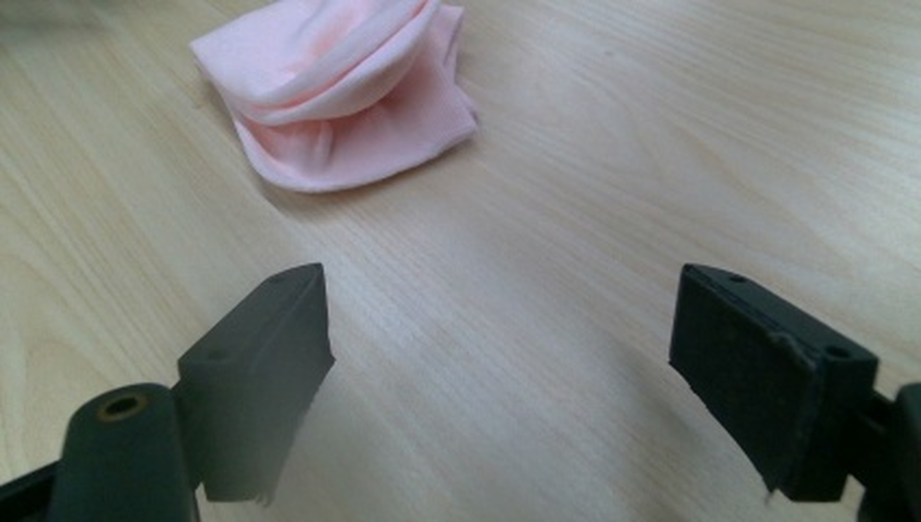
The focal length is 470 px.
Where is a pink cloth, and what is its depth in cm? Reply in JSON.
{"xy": [326, 70], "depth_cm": 13.8}
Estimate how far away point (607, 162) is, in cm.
15.4
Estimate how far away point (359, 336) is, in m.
0.125
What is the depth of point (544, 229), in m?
0.140
